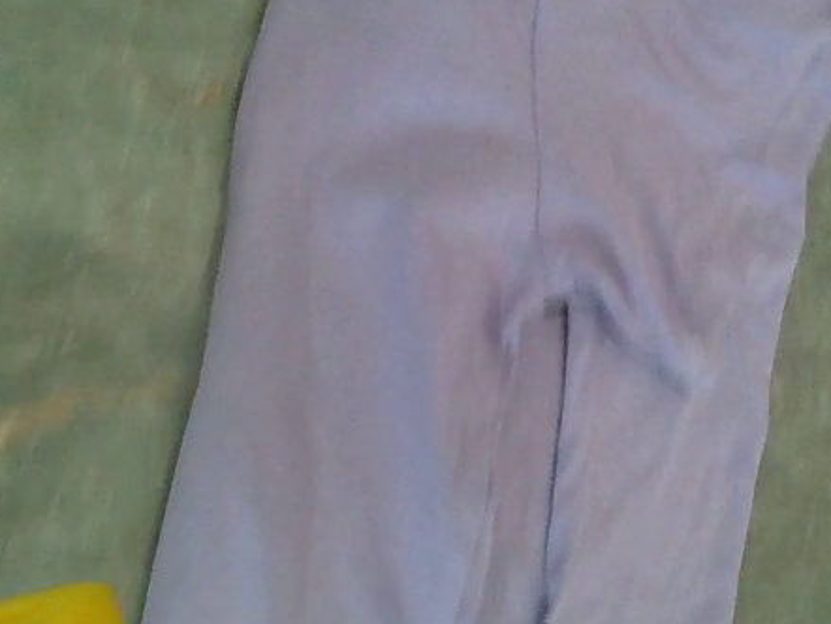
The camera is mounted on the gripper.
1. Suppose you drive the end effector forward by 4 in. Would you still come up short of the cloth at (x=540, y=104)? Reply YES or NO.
YES
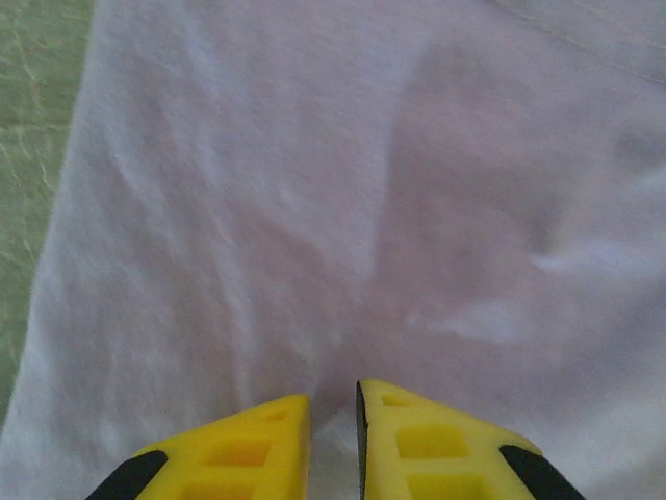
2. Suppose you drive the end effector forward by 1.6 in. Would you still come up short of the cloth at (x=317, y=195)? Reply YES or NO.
NO
